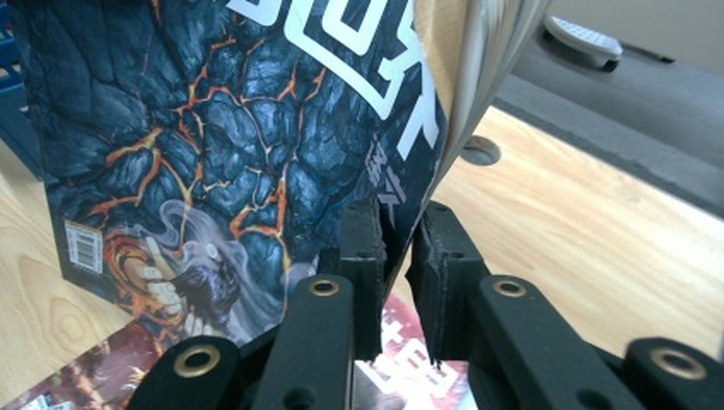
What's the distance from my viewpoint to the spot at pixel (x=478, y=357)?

7.0 cm.

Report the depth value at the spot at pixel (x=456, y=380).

22.9 cm.

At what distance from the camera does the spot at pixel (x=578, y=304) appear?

29.5 cm.

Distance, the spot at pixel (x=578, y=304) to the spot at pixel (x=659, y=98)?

174.6 cm.

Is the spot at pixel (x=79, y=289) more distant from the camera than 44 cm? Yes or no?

No.

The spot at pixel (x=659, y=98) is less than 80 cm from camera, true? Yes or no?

No.

